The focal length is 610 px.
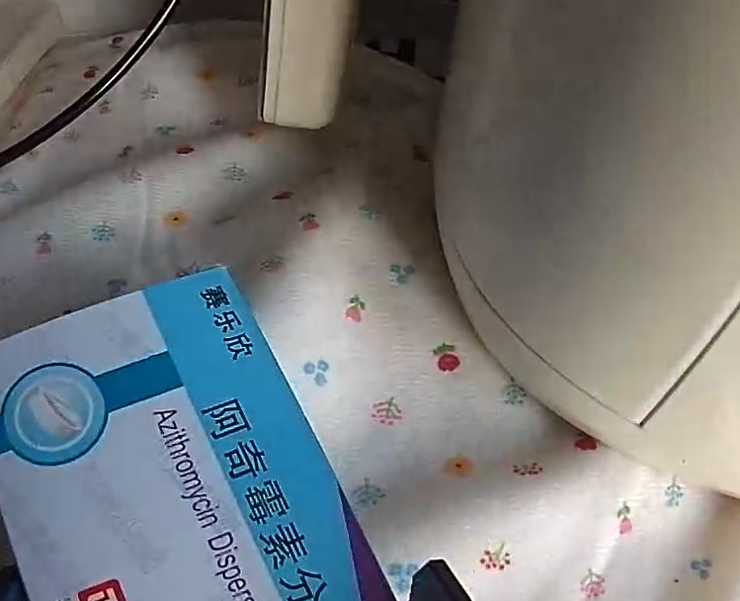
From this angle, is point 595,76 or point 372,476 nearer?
point 595,76

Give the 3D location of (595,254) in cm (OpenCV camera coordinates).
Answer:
(4.7, -1.1, 12.0)

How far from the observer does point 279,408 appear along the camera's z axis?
118 millimetres

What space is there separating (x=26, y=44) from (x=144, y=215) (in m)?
0.13

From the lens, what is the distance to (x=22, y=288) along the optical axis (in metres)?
0.17

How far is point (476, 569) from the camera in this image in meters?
0.13

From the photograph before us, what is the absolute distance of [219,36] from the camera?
25.1cm

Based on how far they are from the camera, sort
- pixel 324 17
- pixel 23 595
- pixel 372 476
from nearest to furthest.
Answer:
pixel 23 595
pixel 372 476
pixel 324 17

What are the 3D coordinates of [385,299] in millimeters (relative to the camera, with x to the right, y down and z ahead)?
(5, 0, 174)

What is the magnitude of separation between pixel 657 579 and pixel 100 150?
23.4 centimetres

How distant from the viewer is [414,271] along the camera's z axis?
0.591 ft

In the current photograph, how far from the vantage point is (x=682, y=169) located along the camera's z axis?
0.314 feet

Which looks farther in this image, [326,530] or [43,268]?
[43,268]

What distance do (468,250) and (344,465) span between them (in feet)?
0.21

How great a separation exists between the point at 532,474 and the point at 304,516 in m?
0.07

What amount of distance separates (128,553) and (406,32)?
26.0cm

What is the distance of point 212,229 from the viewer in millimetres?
192

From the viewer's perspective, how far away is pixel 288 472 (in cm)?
11.1

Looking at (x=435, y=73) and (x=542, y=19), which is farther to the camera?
(x=435, y=73)

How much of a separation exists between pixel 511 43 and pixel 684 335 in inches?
2.75

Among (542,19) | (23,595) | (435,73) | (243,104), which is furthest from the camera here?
(435,73)

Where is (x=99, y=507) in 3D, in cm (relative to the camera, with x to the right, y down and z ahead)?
(-4.8, 3.7, 9.7)

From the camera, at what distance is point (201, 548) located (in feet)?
0.32
